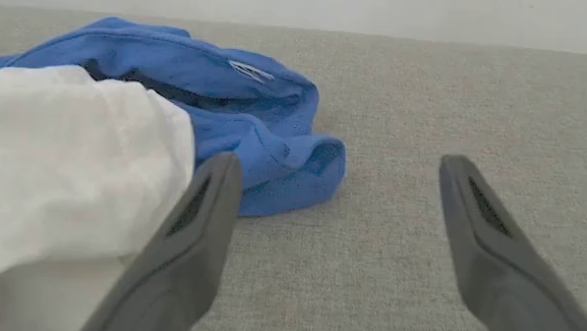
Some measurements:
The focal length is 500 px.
Query: Give a pixel on any garment, and its distance along the optical axis in cm.
Result: x=0, y=178, 17.3 cm
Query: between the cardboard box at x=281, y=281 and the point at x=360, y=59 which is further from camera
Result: I can't find the cardboard box in this picture.
Query: How far is the point at x=53, y=258 away from the point at x=170, y=301?
Result: roughly 10.9 cm
